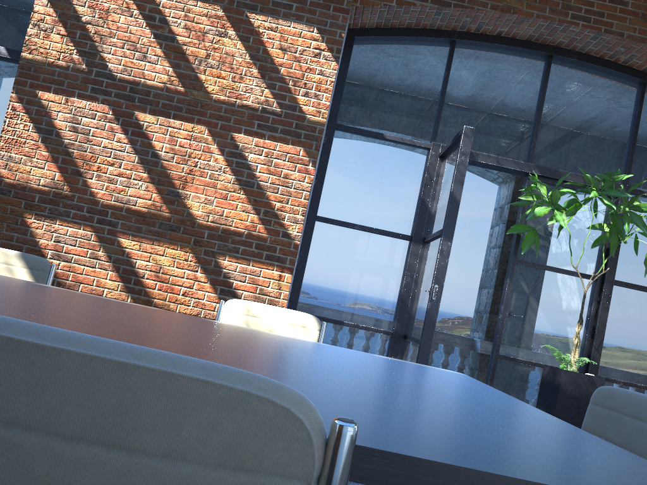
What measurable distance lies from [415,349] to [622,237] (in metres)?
1.84

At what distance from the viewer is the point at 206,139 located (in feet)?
14.3

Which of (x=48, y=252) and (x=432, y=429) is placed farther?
(x=48, y=252)

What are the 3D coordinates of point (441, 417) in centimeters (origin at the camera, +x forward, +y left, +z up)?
(116, -24, -32)

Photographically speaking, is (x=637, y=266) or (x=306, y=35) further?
(x=637, y=266)

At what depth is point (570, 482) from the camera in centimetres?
82

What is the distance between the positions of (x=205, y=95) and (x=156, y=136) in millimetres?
496

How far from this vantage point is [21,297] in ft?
5.81

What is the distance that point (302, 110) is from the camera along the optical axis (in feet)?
14.4

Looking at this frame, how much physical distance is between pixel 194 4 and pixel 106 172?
4.90 ft

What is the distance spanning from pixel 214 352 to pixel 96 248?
3.21 metres

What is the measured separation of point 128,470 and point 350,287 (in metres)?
4.36

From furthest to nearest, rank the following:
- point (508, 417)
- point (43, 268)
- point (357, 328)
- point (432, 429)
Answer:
point (357, 328) → point (43, 268) → point (508, 417) → point (432, 429)

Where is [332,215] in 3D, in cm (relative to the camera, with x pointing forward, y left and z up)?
(482, -7, 43)

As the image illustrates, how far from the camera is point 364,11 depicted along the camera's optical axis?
4.56 meters

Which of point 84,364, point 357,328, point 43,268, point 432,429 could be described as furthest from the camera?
point 357,328

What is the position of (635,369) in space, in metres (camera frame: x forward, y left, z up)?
(4.82, -2.68, -0.90)

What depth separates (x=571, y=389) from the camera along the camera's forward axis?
161 inches

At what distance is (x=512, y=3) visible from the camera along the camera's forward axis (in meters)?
4.52

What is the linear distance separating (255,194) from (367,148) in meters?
1.15

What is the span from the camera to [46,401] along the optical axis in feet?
1.44

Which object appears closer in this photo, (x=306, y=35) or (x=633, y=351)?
(x=306, y=35)

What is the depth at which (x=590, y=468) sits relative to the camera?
96cm
